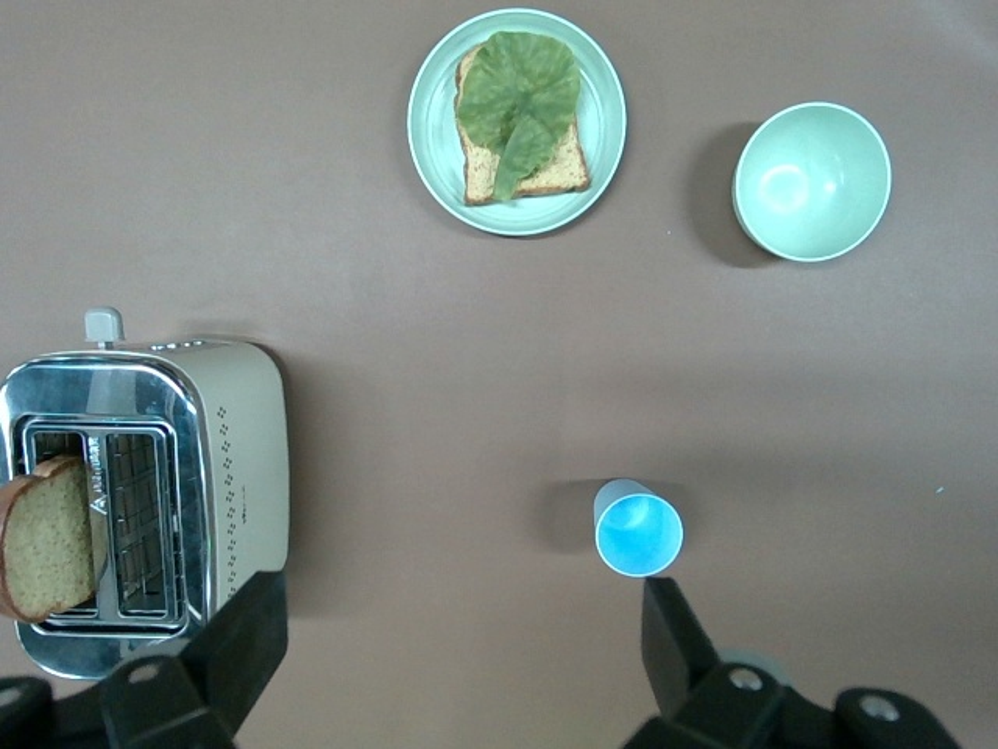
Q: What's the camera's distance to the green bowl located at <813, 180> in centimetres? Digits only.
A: 56.0
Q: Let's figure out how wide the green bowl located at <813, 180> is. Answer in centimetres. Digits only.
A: 13.4
